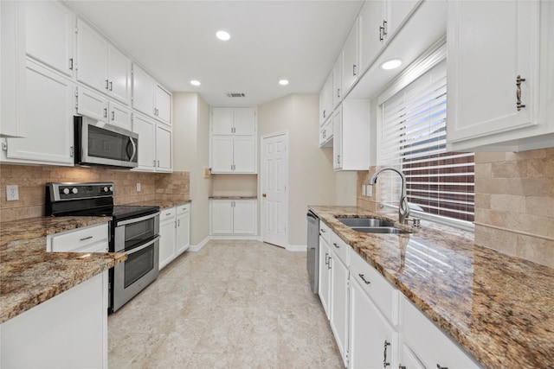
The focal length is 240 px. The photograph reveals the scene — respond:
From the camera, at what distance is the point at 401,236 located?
4.60 feet

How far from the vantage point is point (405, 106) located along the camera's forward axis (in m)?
2.04

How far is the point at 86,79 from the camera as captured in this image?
7.23 ft

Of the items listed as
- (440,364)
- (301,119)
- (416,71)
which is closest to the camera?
(440,364)

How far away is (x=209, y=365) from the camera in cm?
157

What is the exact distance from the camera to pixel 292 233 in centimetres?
408

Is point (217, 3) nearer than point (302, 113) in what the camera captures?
Yes

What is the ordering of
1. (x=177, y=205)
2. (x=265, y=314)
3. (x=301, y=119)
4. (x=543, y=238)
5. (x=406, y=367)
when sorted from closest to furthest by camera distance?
1. (x=406, y=367)
2. (x=543, y=238)
3. (x=265, y=314)
4. (x=177, y=205)
5. (x=301, y=119)

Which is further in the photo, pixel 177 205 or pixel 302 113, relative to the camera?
pixel 302 113

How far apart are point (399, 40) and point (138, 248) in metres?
2.81

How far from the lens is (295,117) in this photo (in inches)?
161

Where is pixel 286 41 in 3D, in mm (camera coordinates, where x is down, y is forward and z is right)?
(-1537, 2568, 98)

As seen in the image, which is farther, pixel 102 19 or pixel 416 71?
pixel 102 19

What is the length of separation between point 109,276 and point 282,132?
10.4ft

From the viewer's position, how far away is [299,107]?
409cm

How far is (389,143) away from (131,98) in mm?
2991

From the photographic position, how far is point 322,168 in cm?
409

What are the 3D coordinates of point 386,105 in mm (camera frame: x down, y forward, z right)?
(-773, 2344, 1075)

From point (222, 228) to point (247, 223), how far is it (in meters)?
0.49

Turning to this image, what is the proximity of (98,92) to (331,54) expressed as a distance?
252 cm

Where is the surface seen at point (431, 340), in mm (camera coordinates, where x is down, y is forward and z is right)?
(414, 634, 411)

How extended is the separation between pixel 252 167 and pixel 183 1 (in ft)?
9.99

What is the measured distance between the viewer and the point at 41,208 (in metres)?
2.07
